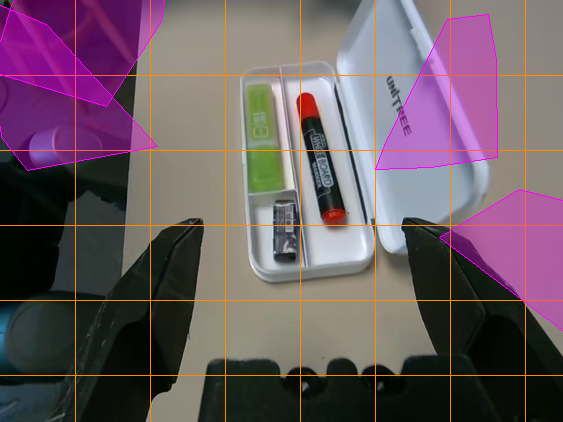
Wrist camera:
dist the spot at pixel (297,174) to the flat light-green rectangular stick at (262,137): 0.043 metres.
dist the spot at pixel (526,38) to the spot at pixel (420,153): 0.253 metres.
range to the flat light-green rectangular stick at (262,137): 0.284 metres.
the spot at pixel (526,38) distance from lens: 0.344 metres.
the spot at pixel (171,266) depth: 0.092 metres.
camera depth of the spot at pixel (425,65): 0.213 metres.
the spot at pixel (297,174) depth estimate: 0.273 metres.
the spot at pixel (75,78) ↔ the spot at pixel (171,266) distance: 1.845 metres.
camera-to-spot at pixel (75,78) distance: 1.579 metres.
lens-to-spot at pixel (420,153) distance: 0.211 metres.
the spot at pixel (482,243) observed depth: 0.241 metres.
